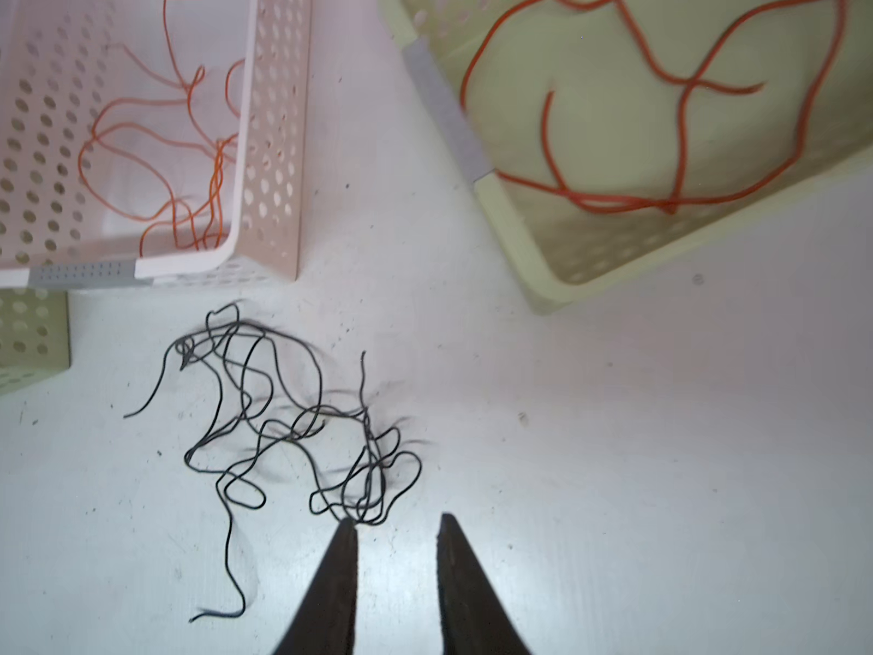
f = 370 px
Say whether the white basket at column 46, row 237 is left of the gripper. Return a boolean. True
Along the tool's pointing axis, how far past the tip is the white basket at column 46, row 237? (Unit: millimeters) 222 millimetres
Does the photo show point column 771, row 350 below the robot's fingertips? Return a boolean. False
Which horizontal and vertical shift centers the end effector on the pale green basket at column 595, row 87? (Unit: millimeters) 137 millimetres right, 110 millimetres up
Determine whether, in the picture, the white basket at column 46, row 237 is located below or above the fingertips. Above
